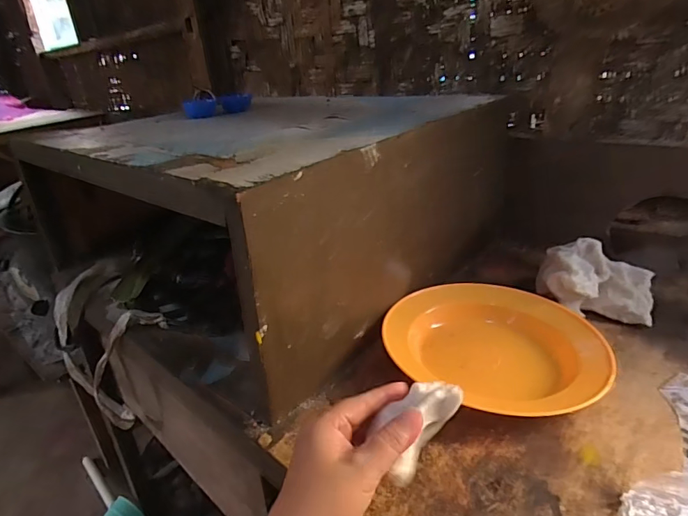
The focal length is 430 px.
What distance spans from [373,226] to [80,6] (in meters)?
1.665

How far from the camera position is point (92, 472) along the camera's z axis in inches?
45.02

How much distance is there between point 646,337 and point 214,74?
46.81 inches

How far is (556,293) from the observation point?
22.34 inches

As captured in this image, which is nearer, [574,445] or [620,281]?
[574,445]

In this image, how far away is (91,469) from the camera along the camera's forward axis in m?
1.149

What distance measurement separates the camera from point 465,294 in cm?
53.6

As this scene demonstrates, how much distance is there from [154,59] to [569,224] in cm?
150.1

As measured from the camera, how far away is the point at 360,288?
475 millimetres

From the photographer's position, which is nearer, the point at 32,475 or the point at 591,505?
the point at 591,505

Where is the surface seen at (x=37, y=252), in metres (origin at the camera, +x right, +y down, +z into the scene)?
(-0.767, -0.013, 1.000)

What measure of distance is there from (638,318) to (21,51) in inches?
109.81

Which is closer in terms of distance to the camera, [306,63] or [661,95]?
[661,95]

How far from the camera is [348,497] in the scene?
0.848ft

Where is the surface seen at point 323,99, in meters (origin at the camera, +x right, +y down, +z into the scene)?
(-0.041, -0.300, 0.815)

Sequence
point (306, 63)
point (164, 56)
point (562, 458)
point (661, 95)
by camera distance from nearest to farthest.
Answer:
point (562, 458), point (661, 95), point (306, 63), point (164, 56)

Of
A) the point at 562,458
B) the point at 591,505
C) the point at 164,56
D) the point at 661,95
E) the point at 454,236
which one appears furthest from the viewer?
the point at 164,56

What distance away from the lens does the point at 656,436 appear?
409 mm

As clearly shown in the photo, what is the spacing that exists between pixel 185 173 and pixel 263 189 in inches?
3.43

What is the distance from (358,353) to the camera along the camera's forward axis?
0.498 meters

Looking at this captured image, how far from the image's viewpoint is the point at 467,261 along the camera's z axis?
2.302 feet

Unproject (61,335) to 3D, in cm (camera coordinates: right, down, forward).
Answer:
(-47.9, 13.2, 68.3)

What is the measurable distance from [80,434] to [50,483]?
0.559 ft
